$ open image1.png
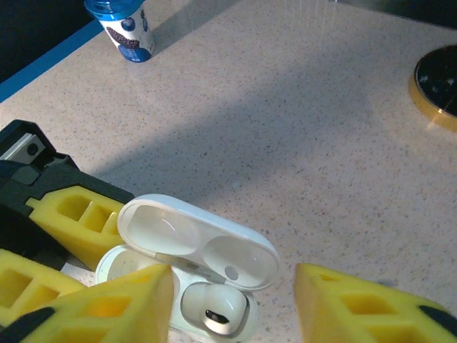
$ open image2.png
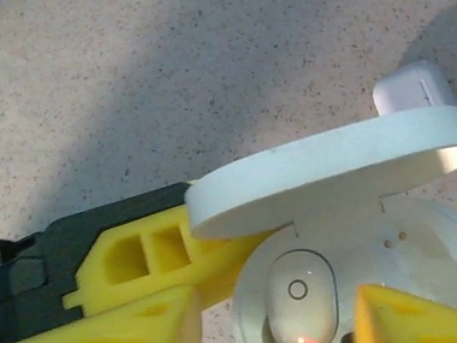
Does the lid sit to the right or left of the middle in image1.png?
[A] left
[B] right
A
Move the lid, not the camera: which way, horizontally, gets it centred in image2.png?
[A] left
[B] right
A
